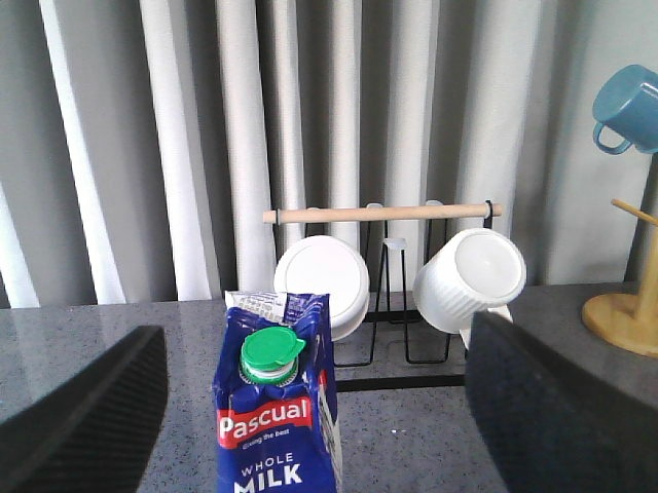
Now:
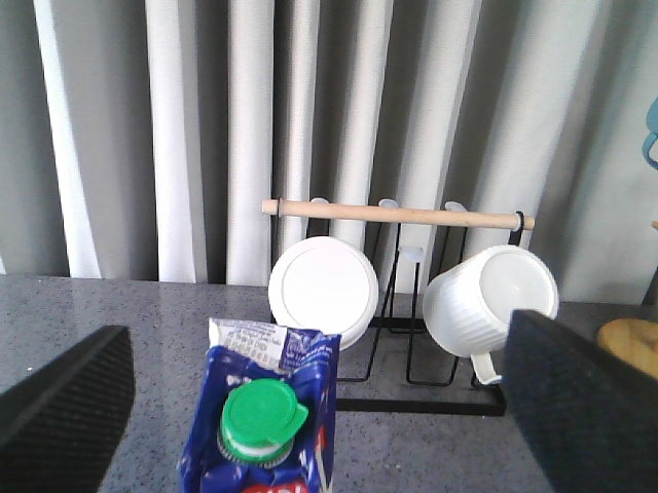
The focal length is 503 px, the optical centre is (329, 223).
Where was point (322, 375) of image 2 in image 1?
[315, 321]
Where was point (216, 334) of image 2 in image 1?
[231, 300]
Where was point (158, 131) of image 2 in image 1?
[168, 165]
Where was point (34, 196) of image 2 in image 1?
[62, 234]
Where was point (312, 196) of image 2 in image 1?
[308, 206]
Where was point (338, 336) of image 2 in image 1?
[327, 296]
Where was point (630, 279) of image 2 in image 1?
[609, 259]
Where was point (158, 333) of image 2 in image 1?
[182, 343]
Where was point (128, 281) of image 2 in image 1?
[150, 303]
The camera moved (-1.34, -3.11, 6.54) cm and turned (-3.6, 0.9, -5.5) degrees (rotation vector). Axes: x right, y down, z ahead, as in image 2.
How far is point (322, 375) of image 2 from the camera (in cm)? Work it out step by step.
In image 1: (315, 321)
Lens distortion: small
Corrected for the turn = (315, 321) rotated by (3.6, -0.9, 5.5) degrees = (300, 287)
Parallax in y = 287 - 375 = -88 px
Pixels from centre = 287 - 223 = 64 px
Depth = (focal length × move down - pixels from centre × move ahead) / parallax = (503 × (-3.11) - 64 × 6.54) / (-88) = (-1564.33 - 418.56) / (-88) = -1982.89 / (-88) = 22.5 cm
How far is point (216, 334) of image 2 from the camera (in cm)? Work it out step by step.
In image 1: (231, 300)
Lens distortion: small
Corrected for the turn = (231, 300) rotated by (3.6, -0.9, 5.5) degrees = (218, 258)
Parallax in y = 258 - 334 = -76 px
Pixels from centre = 258 - 223 = 35 px
Depth = (focal length × move down - pixels from centre × move ahead) / parallax = (503 × (-3.11) - 35 × 6.54) / (-76) = (-1564.33 - 228.9) / (-76) = -1793.23 / (-76) = 23.6 cm
